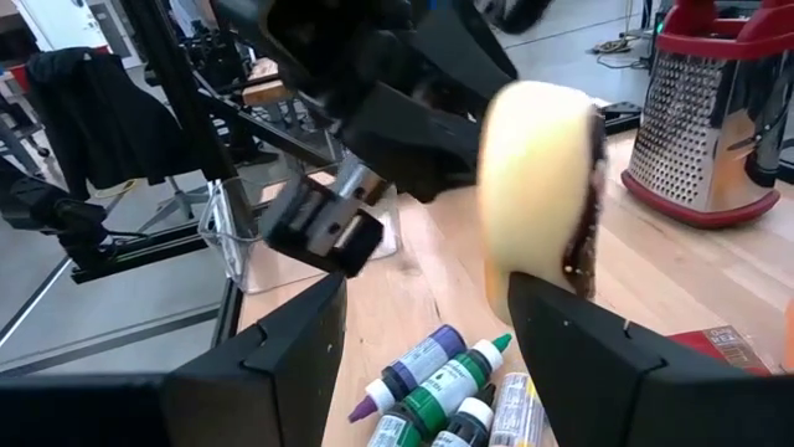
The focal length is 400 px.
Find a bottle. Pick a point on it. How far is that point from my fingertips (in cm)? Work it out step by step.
Where the fingertips would meet: pixel (434, 290), depth ≈ 10.9 cm
Bottle: pixel (414, 366), depth ≈ 34.6 cm
Forward = object depth − fingertip depth = 34.6 − 10.9 = 23.7 cm
Right of the fingertips ≈ 0.7 cm
Down from the fingertips ≈ 10.7 cm
Distance = √(forward² + right² + down²) = √(23.7² + 0.7² + 10.7²) = 26.0 cm
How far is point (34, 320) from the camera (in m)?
1.983
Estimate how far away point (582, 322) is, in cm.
7.5
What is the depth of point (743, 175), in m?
0.434
